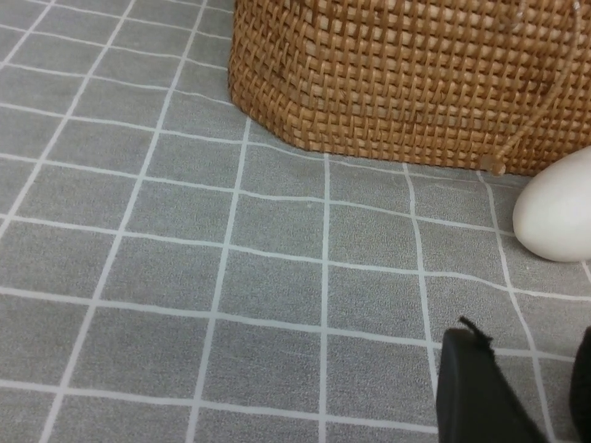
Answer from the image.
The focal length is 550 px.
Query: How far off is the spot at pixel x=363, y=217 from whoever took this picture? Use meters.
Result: 0.297 m or so.
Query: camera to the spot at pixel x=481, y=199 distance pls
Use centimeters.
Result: The spot at pixel x=481, y=199 sits about 32.6 cm away.
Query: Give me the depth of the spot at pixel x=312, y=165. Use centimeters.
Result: Maybe 31.9 cm.
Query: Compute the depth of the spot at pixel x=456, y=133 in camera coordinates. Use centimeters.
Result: About 32.3 cm.
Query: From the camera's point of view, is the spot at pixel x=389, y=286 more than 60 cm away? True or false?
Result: false
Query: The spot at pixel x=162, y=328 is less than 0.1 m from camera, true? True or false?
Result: false
